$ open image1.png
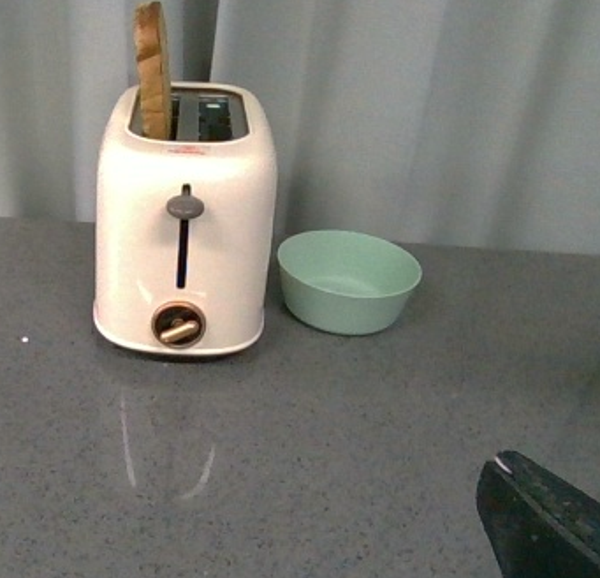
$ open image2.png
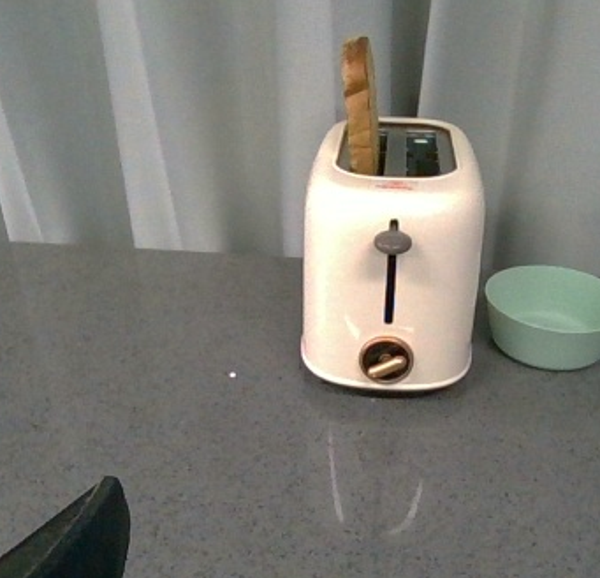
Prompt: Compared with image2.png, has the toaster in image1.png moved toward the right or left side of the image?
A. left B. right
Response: A.

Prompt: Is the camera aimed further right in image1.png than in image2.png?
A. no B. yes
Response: B.

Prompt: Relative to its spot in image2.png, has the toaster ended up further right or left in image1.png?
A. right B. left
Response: B.

